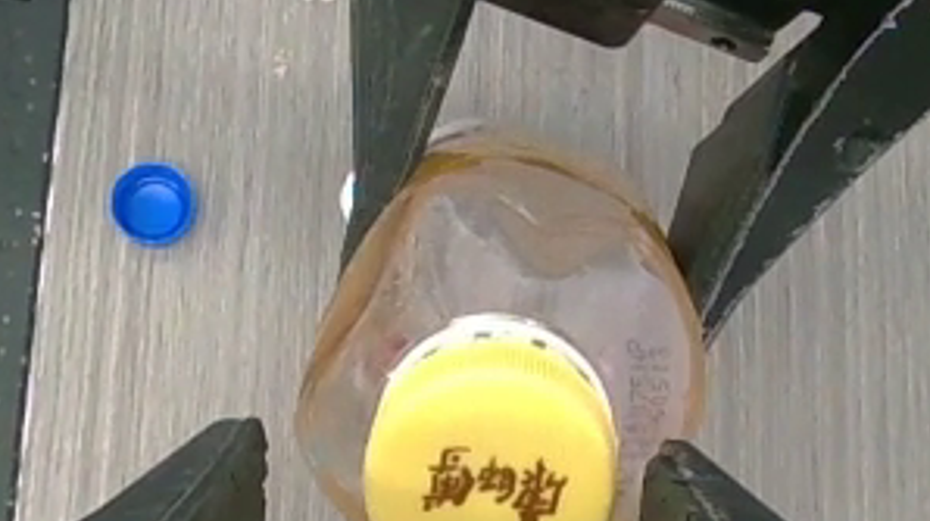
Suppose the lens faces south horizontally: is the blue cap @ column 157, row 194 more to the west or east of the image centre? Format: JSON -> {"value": "east"}
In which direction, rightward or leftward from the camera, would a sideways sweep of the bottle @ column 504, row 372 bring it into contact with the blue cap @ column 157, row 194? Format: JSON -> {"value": "leftward"}
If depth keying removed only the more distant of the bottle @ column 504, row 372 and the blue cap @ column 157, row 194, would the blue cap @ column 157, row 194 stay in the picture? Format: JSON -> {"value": "no"}
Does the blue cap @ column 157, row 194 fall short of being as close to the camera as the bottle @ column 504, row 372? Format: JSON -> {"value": "yes"}
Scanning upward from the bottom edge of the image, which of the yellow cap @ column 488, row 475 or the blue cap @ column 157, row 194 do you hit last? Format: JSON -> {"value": "the blue cap"}
